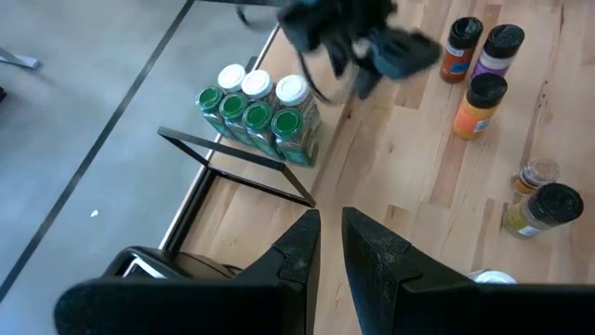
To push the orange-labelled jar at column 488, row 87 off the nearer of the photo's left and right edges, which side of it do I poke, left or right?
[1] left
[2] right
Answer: 1
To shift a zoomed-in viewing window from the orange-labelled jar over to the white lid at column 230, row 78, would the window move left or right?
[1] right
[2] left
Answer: 2
